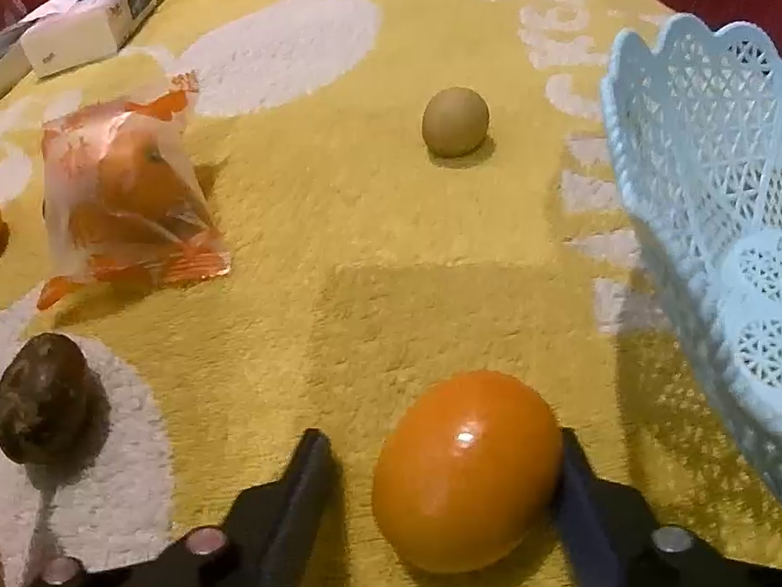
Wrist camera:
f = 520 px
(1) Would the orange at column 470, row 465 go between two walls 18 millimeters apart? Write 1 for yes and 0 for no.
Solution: 0
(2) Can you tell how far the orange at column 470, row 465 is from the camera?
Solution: I'd estimate 3.6 inches.
